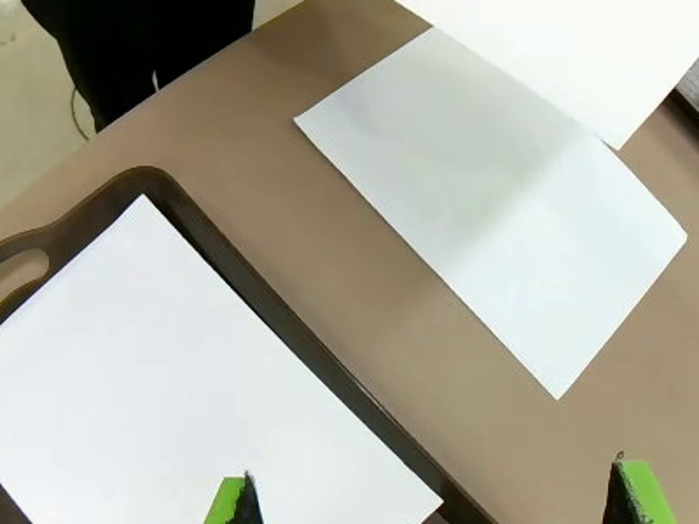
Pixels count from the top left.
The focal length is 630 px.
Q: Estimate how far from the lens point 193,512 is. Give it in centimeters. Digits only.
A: 38
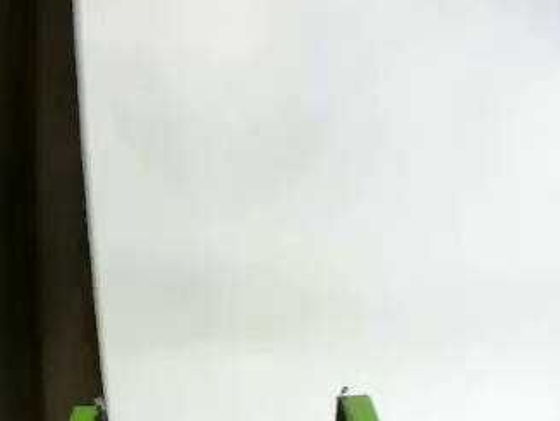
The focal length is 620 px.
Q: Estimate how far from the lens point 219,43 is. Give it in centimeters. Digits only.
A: 21
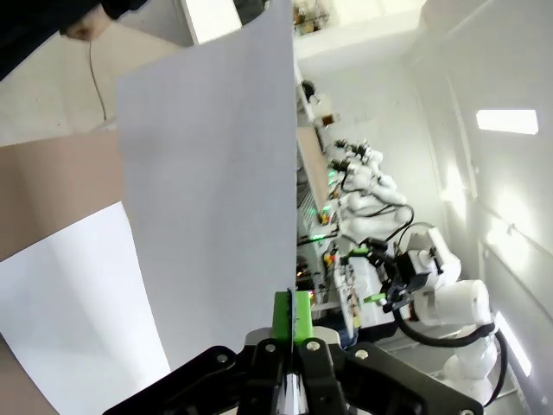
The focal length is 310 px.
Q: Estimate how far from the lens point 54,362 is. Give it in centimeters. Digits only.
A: 20
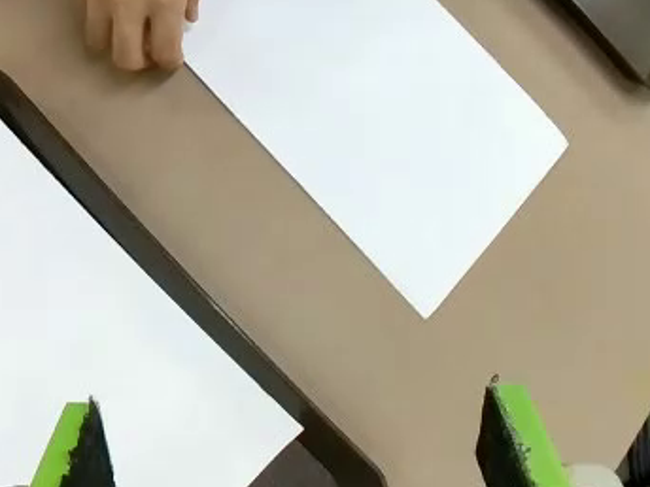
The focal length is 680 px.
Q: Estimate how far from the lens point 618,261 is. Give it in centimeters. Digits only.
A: 55
